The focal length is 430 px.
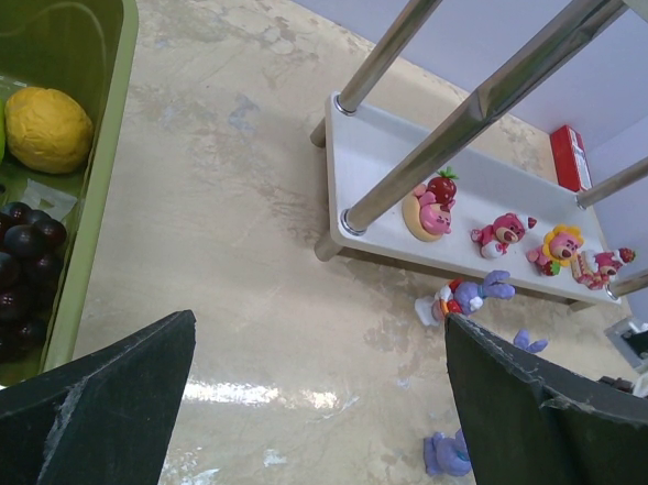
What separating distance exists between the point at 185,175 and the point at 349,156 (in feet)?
0.560

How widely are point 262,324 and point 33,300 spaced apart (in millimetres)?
184

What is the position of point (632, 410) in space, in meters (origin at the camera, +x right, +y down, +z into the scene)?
(0.048, 0.026, 0.064)

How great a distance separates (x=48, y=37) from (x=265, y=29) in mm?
330

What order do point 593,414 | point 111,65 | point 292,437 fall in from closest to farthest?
point 593,414 → point 111,65 → point 292,437

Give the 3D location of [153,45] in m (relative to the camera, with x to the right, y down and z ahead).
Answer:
(-0.190, -0.220, 0.488)

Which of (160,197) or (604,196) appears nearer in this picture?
(160,197)

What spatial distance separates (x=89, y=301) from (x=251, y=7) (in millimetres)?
465

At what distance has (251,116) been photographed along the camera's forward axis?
20.23 inches

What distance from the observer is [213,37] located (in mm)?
541

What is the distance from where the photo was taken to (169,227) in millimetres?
402

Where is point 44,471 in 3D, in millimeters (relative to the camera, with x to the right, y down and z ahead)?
(-48, 39, 74)

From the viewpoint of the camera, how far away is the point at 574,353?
2.037 ft

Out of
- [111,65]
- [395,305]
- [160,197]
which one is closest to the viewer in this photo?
[111,65]

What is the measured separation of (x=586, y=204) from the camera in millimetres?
686

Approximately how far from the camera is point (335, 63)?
0.644m

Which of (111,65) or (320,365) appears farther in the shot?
(320,365)

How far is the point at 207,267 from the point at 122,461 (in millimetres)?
310

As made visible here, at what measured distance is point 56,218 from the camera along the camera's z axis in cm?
33.7

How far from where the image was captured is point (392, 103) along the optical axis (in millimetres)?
668

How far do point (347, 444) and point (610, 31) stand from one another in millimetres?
784

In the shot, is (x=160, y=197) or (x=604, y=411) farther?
(x=160, y=197)

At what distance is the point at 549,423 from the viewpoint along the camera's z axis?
0.072 meters
